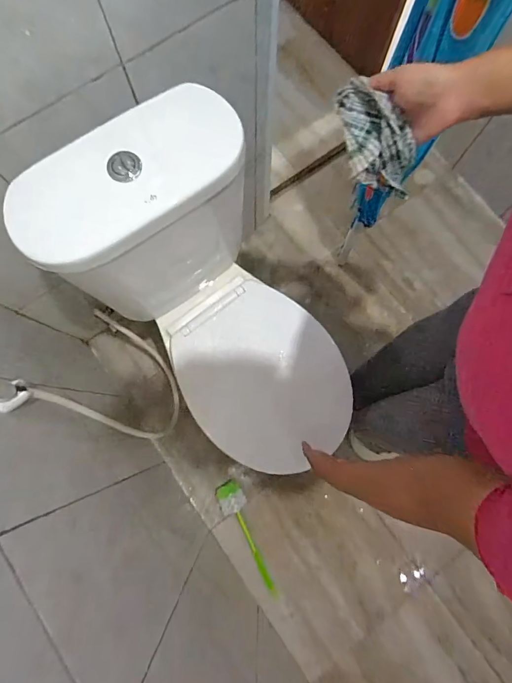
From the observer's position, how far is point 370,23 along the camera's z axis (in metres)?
1.420

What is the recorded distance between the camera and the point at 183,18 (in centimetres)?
55.8

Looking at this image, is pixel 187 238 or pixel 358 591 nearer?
pixel 187 238

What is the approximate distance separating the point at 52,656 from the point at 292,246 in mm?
1224

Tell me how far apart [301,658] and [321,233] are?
1356 millimetres

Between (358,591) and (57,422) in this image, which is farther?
(358,591)

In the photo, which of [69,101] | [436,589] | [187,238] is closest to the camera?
[69,101]

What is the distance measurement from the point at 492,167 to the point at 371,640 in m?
1.599

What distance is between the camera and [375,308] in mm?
1294

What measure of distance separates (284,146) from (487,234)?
802mm

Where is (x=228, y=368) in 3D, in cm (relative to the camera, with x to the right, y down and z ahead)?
(-6.1, 6.0, 82.1)

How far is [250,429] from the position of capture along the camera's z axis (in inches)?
31.77

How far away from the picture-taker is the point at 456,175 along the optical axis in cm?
131.5

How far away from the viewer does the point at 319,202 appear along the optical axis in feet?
4.469

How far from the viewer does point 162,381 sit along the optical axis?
1.318 meters

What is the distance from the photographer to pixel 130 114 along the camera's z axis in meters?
0.556

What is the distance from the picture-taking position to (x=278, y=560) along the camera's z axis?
1147mm

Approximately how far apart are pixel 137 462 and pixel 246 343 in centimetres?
43.4

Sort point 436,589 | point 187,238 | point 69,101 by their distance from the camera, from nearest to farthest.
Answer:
point 69,101 < point 187,238 < point 436,589

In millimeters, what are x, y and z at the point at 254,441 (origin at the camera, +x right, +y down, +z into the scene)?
(-4, 214, 801)

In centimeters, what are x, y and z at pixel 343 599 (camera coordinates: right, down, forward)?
(28.0, 82.5, 119.5)

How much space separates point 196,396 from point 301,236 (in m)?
0.806

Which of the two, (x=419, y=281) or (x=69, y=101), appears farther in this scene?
(x=419, y=281)
